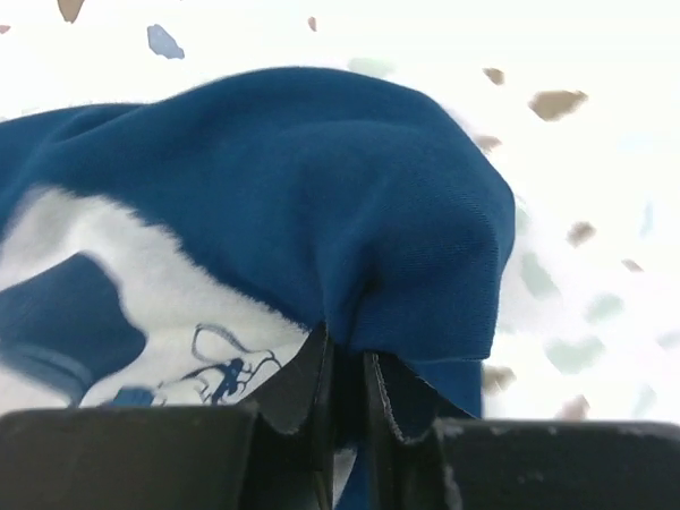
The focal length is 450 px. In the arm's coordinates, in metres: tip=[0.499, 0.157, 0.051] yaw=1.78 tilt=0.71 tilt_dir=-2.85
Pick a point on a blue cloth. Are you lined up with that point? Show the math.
Blue cloth: at (325, 193)
Spot straight below the gripper: (349, 332)
Gap right in the picture ≈ -0.007 m
Gap up in the picture ≈ 0.047 m
Picture right, in the arm's axes = (cos(yaw), sin(yaw)) = (cos(1.78), sin(1.78)) = (-0.208, 0.978)
Picture up, in the arm's axes = (-sin(yaw), cos(yaw)) = (-0.978, -0.208)
Move = gap right * picture right + gap up * picture up = -0.007 * (-0.208, 0.978) + 0.047 * (-0.978, -0.208) = (-0.045, -0.017) m
New position = tip + move = (0.499, 0.157) + (-0.045, -0.017) = (0.454, 0.140) m
Length of the move = sqrt((-0.045)^2 + (-0.017)^2) = 0.048 m
Lined up (within 0.02 m)? 0.048 >= 0.02, so no
